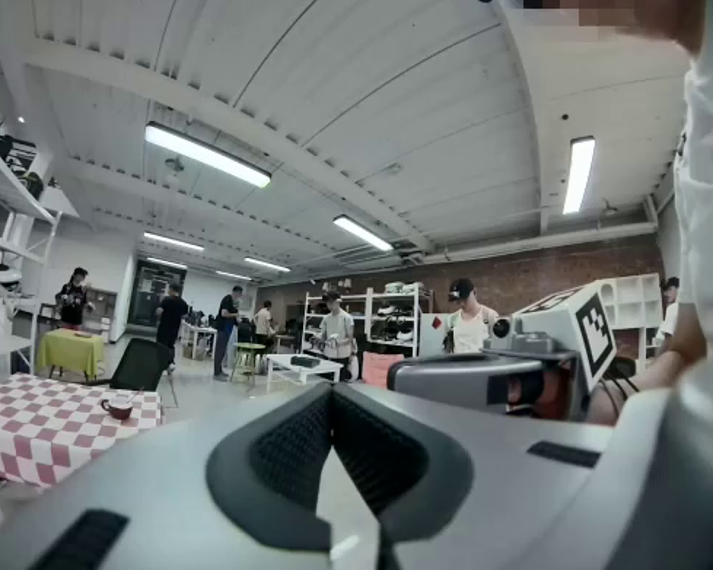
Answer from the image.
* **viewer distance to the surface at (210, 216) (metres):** 2.96
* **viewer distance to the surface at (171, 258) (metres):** 4.32
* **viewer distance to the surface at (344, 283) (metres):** 4.87
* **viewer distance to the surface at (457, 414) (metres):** 0.07
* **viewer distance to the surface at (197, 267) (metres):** 4.54
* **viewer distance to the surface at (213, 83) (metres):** 1.09
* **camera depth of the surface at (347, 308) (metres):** 5.00
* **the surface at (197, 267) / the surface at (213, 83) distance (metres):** 4.61
